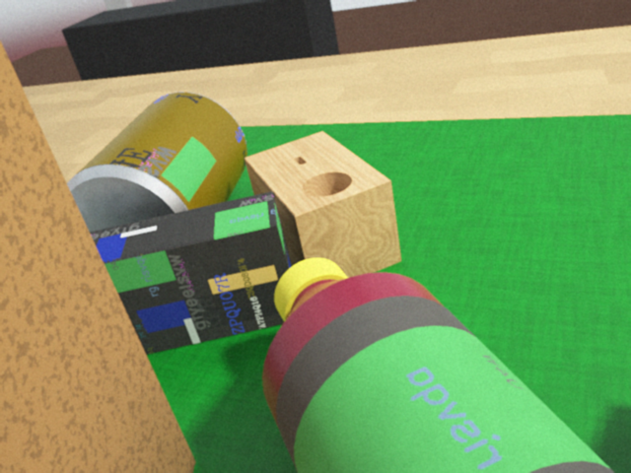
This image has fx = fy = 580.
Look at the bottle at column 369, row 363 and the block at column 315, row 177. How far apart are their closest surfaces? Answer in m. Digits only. 0.038
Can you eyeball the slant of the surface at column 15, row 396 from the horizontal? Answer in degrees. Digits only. 90
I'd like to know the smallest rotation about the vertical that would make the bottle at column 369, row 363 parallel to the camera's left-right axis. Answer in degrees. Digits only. 68
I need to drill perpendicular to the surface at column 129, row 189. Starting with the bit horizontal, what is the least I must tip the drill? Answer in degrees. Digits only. 0
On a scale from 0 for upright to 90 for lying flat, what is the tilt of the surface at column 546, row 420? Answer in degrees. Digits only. 50
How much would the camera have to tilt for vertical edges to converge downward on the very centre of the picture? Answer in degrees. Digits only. 58
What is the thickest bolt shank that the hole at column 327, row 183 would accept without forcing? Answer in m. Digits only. 0.025
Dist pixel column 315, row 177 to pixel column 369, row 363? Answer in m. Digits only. 0.155
